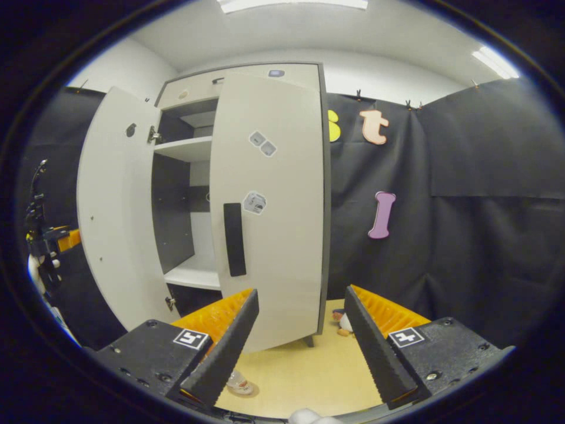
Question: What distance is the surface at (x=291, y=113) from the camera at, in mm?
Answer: Around 375 millimeters.

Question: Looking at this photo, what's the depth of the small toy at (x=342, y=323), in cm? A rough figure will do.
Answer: Roughly 61 centimeters from the viewpoint.

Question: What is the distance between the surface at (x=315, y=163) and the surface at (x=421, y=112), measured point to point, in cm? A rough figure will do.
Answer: They're about 116 centimeters apart.

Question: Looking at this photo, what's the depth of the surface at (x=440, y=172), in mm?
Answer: Close to 784 millimeters.

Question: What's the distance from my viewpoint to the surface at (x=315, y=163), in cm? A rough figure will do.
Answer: Estimated at 41 centimeters.

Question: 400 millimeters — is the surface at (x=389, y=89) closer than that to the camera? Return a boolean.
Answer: False

